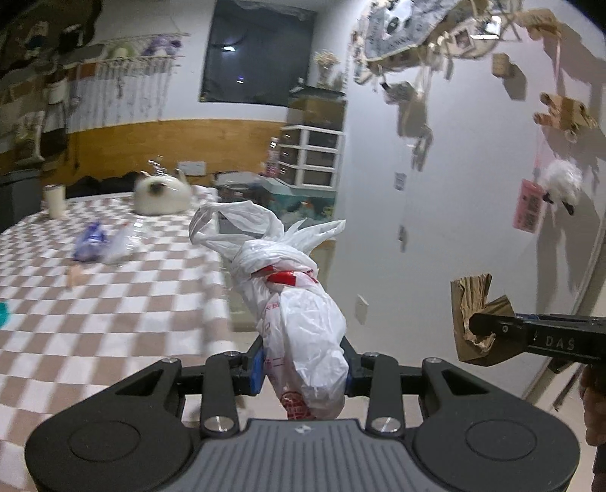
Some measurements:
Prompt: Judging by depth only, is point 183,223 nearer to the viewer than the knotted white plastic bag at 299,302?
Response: no

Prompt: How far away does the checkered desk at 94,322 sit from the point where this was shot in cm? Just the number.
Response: 26.7

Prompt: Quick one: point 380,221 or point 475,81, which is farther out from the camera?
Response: point 380,221

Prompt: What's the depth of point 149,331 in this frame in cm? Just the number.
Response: 27.2

